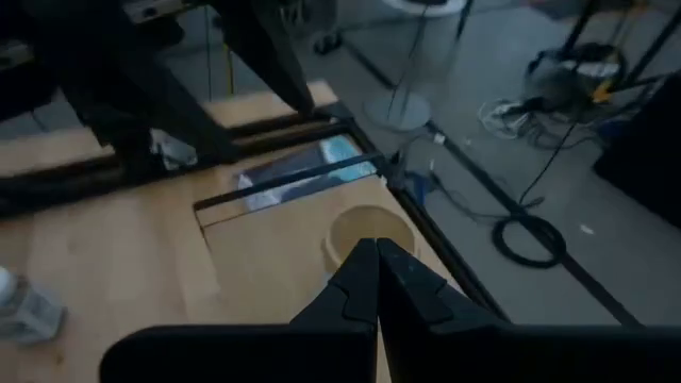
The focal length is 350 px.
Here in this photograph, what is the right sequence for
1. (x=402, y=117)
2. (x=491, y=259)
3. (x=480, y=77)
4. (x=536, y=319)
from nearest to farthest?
1. (x=536, y=319)
2. (x=491, y=259)
3. (x=402, y=117)
4. (x=480, y=77)

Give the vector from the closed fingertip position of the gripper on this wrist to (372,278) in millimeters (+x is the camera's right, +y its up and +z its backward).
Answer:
(-4, 0, 33)

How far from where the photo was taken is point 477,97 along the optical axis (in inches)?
90.02

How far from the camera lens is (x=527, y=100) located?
220.2 cm

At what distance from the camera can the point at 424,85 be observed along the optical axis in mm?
2335

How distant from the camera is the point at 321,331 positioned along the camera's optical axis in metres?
0.035

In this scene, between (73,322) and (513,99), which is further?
(513,99)

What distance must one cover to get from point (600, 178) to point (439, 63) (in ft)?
4.331

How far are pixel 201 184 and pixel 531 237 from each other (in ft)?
4.769

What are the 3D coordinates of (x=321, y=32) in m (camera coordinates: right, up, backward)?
(-0.171, 1.269, -2.739)

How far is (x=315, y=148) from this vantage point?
2.086 ft

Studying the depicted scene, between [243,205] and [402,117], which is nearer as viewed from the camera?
[243,205]

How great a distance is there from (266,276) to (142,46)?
37.2 centimetres

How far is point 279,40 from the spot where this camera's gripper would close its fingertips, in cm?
12.6

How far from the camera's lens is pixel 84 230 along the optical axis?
1.624ft

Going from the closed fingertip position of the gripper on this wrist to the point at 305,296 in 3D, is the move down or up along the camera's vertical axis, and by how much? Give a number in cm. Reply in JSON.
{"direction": "down", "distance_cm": 11.8}

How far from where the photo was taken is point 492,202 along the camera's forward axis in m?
1.655

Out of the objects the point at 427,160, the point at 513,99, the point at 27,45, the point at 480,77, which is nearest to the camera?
the point at 27,45

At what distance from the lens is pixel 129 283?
0.447 m

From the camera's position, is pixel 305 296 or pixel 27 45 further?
pixel 305 296

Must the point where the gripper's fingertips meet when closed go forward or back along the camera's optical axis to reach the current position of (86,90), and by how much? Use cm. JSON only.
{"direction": "forward", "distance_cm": 3.8}

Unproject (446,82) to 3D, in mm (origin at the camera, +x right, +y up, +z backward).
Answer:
(712, 759, -2388)

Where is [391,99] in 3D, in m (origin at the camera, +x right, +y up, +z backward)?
(0.302, 0.588, -2.197)

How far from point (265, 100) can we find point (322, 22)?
92.51 inches

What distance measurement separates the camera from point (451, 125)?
6.743 ft

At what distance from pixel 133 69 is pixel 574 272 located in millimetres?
1702

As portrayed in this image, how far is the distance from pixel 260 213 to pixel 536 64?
2.714 metres
